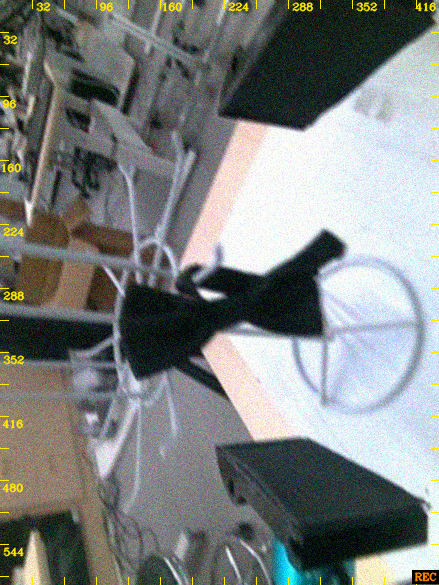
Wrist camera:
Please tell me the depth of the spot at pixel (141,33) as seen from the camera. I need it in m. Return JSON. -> {"result_m": 1.85}
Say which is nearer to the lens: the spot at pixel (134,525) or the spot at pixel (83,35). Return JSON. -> {"result": "spot at pixel (134,525)"}
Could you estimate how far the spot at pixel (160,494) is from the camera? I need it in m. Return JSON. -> {"result_m": 1.85}
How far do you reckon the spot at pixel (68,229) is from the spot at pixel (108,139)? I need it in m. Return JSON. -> {"result_m": 0.45}
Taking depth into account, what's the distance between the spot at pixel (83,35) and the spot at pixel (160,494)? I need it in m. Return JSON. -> {"result_m": 3.92}
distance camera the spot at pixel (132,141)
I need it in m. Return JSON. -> {"result_m": 1.97}
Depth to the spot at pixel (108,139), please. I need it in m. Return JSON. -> {"result_m": 1.86}
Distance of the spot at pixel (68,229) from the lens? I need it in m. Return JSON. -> {"result_m": 1.85}
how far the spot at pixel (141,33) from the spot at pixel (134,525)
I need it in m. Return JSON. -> {"result_m": 2.41}
